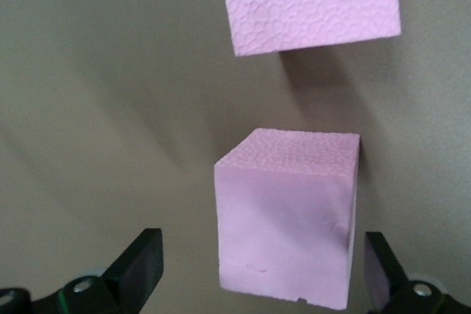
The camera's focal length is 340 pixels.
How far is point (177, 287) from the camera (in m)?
0.246
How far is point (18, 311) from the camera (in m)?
0.094
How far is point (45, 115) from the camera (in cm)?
23.8
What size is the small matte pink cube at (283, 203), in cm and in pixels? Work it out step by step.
Real span ≈ 8.2 cm
Edges: (278, 298), (288, 131)
Span in pixels = √((288 − 278)² + (298 − 131)²) = 167 px
